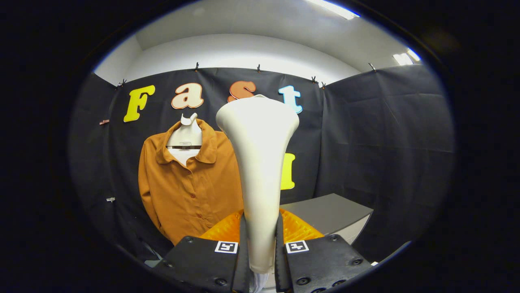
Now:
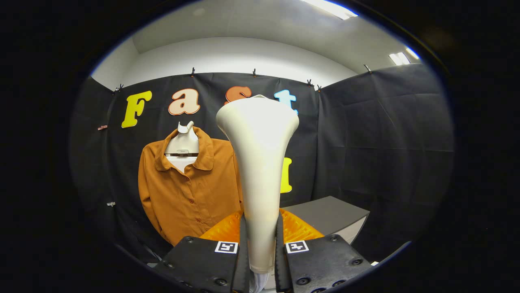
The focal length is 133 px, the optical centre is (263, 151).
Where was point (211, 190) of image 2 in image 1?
[213, 184]
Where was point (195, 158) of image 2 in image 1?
[197, 151]
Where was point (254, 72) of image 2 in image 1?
[258, 68]
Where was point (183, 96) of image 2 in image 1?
[186, 90]
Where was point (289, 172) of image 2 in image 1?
[292, 169]
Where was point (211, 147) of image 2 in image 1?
[214, 139]
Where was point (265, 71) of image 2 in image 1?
[270, 66]
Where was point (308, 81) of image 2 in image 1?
[313, 78]
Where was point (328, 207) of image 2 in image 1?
[330, 205]
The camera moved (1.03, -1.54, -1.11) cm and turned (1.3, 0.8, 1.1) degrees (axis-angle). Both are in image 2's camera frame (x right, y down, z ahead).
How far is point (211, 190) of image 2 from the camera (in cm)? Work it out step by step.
Match in image 1: (213, 184)
Lens distortion: too large to triangulate
Estimated depth ≈ 42.4 cm
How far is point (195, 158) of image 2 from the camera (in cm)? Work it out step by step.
Match in image 1: (197, 151)
Lens distortion: too large to triangulate
Estimated depth ≈ 42.1 cm
